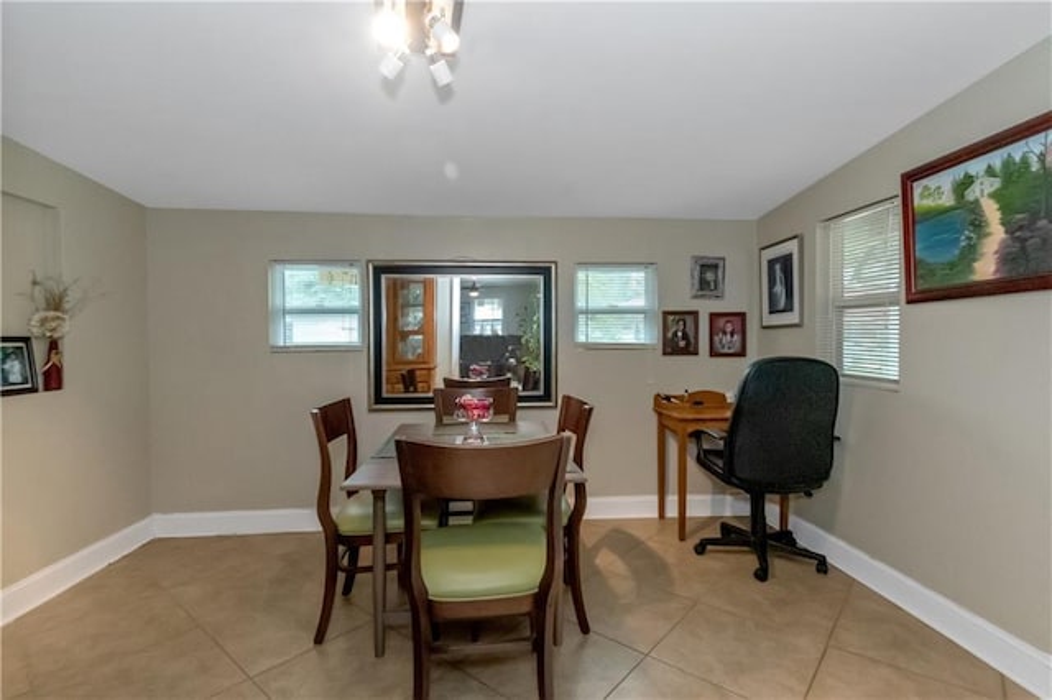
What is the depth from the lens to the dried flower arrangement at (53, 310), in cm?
231.1
